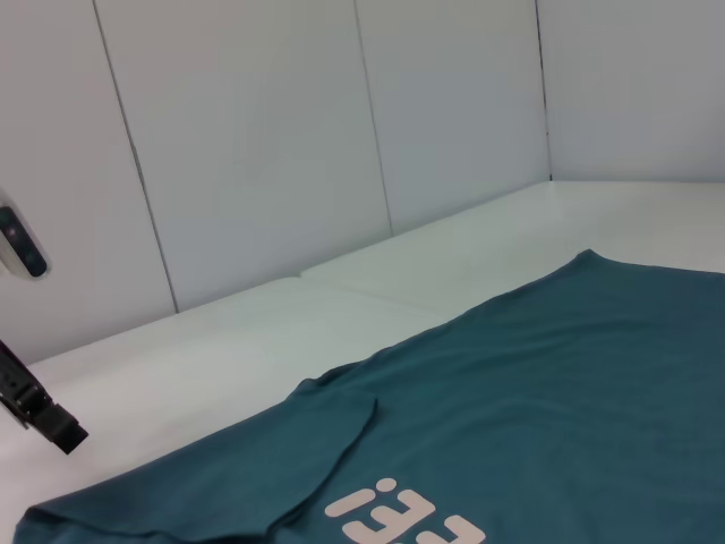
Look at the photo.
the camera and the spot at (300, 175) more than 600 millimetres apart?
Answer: Yes.
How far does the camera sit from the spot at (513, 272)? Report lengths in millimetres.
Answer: Approximately 857 millimetres.
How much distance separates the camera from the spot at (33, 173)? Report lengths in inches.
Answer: It's 33.0 inches away.
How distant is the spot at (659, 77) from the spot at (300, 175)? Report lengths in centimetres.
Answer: They're about 58.8 centimetres apart.
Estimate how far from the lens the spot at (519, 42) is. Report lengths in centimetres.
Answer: 124.1 centimetres or so.
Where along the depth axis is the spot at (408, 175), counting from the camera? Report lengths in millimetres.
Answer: 1161 millimetres from the camera.
